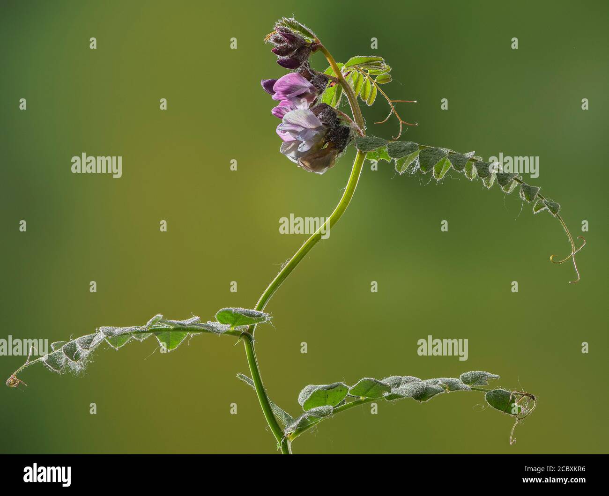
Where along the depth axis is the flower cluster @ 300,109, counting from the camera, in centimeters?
Roughly 18.1 cm from the viewpoint.
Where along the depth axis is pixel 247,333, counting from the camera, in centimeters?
Roughly 17.6 cm from the viewpoint.
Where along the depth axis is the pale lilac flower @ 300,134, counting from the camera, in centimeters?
Roughly 17.9 cm from the viewpoint.
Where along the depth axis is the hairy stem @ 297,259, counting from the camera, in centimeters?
Roughly 18.2 cm from the viewpoint.
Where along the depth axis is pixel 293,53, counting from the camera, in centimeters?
Roughly 18.3 cm from the viewpoint.
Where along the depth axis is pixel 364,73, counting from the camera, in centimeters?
Roughly 20.5 cm from the viewpoint.
